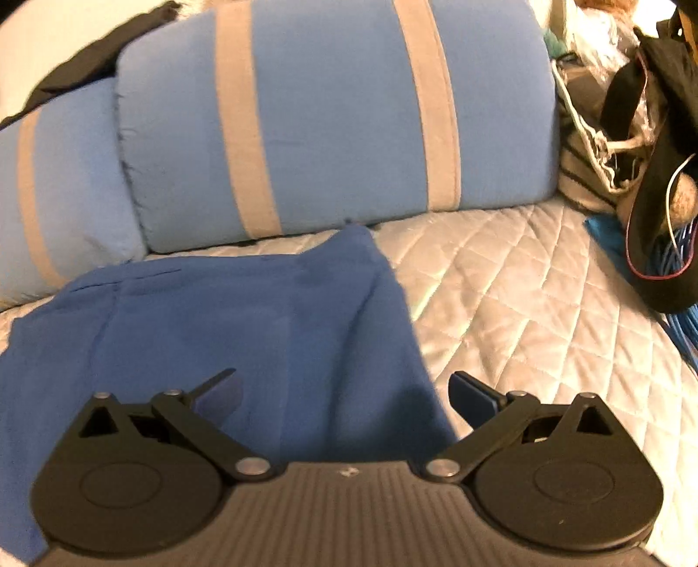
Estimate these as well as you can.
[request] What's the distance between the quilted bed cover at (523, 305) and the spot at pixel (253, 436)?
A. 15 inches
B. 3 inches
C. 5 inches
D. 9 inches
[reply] D. 9 inches
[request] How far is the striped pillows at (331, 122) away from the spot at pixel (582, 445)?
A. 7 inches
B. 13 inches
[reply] B. 13 inches
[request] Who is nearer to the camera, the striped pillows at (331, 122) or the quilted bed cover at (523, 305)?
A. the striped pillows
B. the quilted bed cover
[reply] B. the quilted bed cover
